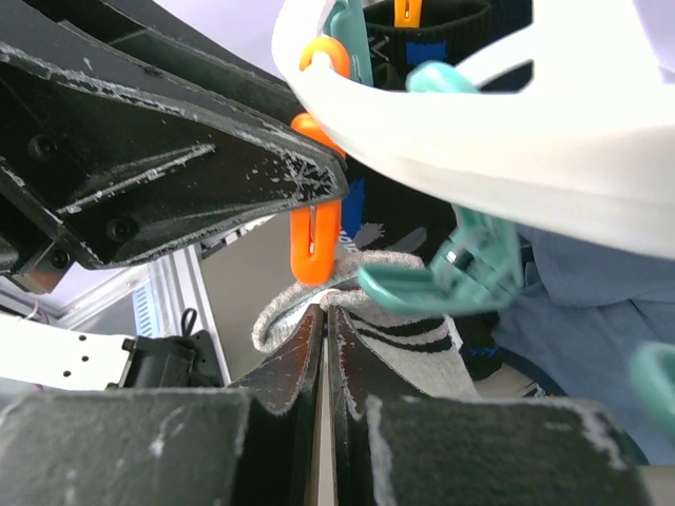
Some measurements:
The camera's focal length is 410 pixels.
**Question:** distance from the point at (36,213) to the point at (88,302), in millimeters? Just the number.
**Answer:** 717

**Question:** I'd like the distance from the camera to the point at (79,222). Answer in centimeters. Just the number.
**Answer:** 11.7

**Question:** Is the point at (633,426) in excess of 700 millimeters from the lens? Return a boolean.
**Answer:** False

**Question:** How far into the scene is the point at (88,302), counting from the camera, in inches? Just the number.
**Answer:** 28.5

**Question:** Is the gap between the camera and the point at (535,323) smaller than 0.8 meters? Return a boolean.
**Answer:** True

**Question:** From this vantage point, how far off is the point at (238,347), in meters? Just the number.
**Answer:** 0.569

